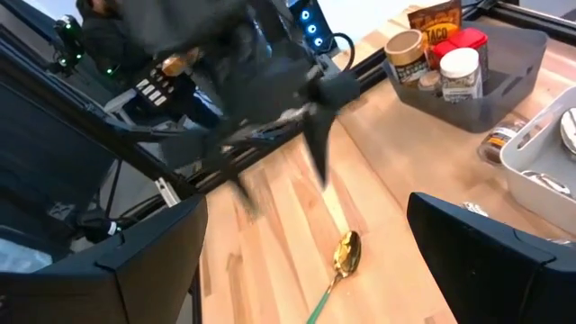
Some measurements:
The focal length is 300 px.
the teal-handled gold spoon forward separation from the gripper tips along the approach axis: 24.1 centimeters.
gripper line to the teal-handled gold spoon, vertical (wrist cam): Down 20.5 centimeters.
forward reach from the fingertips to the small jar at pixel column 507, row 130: 27.1 centimeters.
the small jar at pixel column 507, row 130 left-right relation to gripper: Right.
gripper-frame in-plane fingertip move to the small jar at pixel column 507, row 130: Right 27.5 centimeters / down 4.0 centimeters.
